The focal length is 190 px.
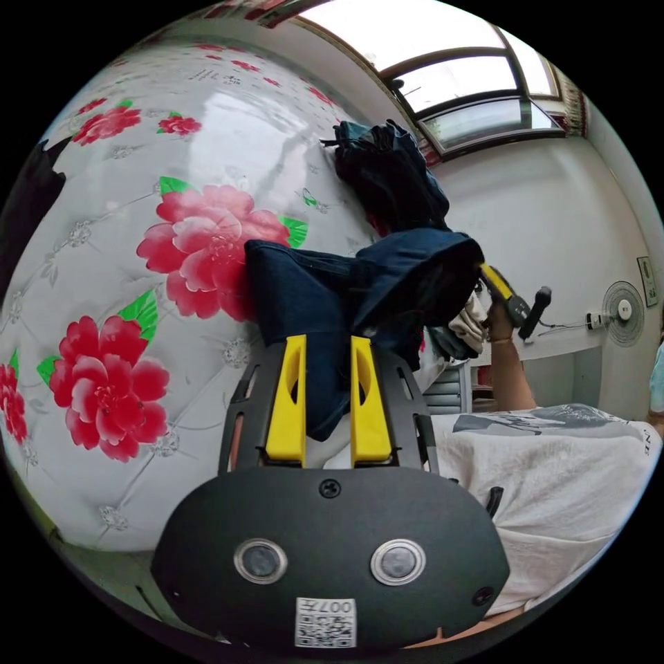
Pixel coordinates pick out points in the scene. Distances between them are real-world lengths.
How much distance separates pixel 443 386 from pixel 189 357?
1742mm

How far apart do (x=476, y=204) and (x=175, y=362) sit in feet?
6.825

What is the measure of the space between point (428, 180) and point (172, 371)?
704 mm

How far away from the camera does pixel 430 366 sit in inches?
25.75

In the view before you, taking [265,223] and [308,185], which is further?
[308,185]

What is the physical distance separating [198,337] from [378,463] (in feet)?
0.583

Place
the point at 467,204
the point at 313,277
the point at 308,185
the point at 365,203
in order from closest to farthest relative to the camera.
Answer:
the point at 313,277
the point at 308,185
the point at 365,203
the point at 467,204

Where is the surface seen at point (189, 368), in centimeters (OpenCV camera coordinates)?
(-13.0, 2.8, 14.6)

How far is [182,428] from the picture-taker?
0.423 ft

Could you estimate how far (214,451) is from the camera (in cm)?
14.4

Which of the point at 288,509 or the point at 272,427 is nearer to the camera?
the point at 288,509

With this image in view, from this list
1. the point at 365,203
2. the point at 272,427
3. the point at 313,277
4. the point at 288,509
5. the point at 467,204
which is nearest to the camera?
the point at 288,509

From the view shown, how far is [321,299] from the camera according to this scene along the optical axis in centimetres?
20.8

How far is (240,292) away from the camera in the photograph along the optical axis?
19.4cm

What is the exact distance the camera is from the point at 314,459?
0.726ft

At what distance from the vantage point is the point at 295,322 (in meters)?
0.181

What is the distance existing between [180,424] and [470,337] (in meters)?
0.894

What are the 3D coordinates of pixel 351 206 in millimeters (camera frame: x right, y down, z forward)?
(44, -329, 427)

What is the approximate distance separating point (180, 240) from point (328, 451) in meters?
0.310

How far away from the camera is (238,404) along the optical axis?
75 mm

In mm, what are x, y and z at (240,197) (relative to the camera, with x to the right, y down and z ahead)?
(-125, -187, 204)

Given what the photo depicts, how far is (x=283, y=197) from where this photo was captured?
0.862 ft

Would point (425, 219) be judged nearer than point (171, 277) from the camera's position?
No
